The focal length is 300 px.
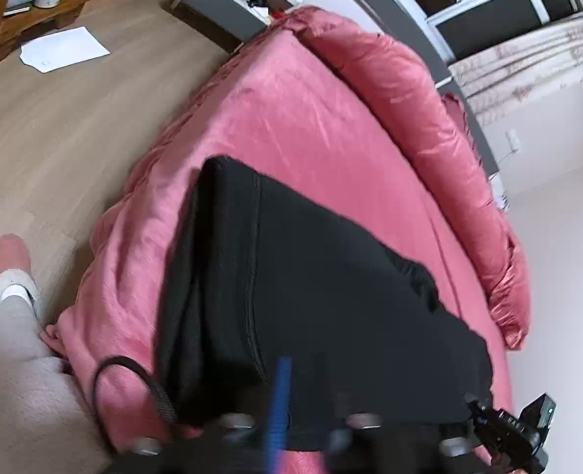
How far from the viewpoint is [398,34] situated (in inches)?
57.86

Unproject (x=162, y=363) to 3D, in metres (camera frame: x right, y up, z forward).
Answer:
(-0.066, -0.062, 0.132)

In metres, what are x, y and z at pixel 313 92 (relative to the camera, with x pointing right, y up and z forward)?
(0.038, 0.270, 0.510)

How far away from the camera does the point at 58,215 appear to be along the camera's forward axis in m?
0.504

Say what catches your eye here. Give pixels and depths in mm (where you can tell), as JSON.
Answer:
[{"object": "rolled pink duvet", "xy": [428, 126], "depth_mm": 730}, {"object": "pink bed cover", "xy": [286, 135], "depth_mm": 364}, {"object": "wooden shelf", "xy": [2, 3]}, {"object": "white paper", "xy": [61, 50]}]

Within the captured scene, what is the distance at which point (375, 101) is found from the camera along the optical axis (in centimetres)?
71.6

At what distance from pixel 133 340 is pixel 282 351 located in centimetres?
8.6

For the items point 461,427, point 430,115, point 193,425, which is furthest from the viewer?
point 430,115

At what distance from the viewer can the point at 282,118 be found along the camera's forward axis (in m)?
0.380

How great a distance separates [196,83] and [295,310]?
3.871 feet

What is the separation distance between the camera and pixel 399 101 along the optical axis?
0.693 m

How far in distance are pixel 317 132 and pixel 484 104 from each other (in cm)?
205.2

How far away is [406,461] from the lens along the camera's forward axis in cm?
5.6

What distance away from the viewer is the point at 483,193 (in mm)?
892

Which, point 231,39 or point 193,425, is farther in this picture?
point 231,39

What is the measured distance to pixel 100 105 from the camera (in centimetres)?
69.5

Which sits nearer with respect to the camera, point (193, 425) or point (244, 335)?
point (193, 425)

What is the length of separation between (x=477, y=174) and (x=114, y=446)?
1103mm
